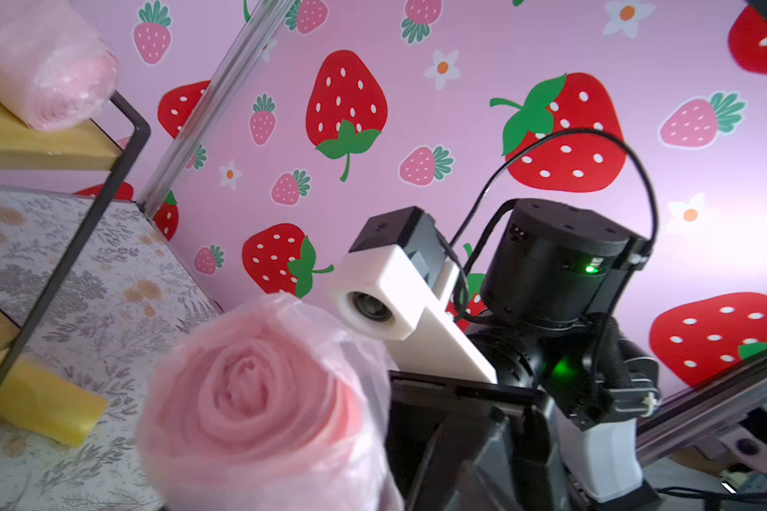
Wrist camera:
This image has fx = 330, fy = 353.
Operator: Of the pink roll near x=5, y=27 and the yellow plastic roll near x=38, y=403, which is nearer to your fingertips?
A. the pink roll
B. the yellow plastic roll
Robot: A
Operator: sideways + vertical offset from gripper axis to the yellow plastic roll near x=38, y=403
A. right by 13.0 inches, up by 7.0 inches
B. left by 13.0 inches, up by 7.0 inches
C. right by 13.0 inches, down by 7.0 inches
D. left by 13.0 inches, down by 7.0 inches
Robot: D
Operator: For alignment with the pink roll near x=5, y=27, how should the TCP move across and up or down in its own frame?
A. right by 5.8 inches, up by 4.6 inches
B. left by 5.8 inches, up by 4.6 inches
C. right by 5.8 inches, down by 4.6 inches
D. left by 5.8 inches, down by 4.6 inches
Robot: B
